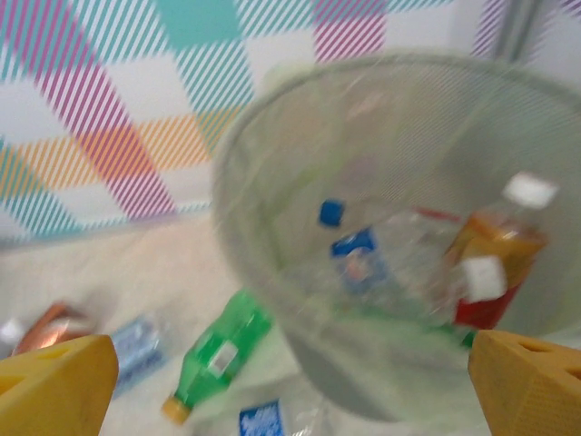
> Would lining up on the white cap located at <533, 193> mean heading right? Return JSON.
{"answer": true}
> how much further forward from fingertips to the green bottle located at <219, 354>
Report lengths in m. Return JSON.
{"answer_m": 0.213}
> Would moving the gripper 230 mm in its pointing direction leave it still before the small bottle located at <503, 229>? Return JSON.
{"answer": false}
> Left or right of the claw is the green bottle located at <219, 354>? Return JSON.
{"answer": "left"}
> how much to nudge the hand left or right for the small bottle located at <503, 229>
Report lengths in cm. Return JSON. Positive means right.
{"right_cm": 16.4}
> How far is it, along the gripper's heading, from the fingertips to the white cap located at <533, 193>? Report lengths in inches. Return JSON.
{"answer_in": 7.2}
